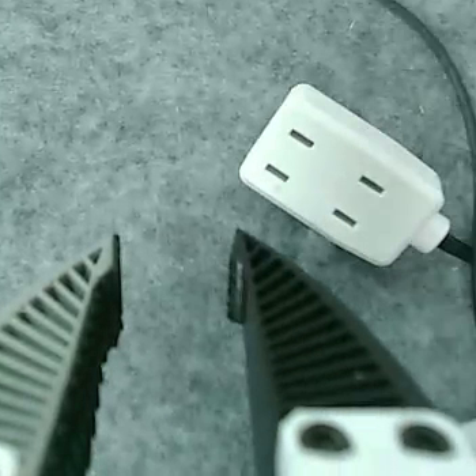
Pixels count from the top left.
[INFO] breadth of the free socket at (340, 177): 32 millimeters.
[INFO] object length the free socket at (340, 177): 56 millimeters.
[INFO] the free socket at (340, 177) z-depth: 165 millimeters.
